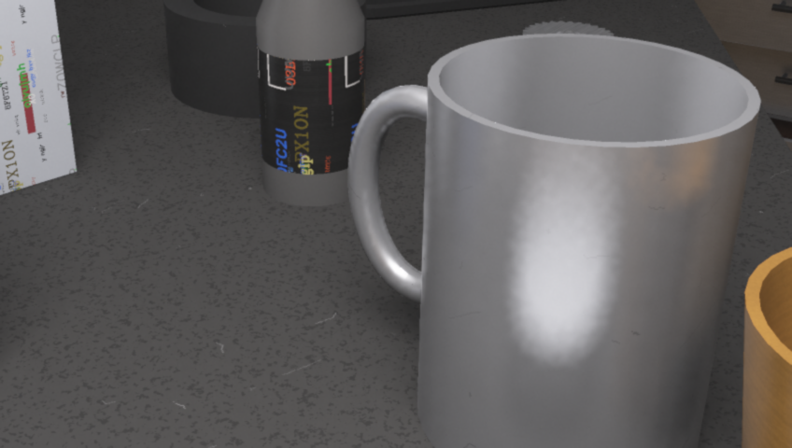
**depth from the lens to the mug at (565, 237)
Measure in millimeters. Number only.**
259

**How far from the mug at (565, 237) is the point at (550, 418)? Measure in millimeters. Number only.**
54

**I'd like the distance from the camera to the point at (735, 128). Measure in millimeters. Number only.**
259

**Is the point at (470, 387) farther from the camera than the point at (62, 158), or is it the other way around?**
point at (62, 158)

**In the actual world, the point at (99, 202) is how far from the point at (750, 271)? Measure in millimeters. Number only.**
267

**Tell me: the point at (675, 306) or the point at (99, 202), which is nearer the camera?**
point at (675, 306)

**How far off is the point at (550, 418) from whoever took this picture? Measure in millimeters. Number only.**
284

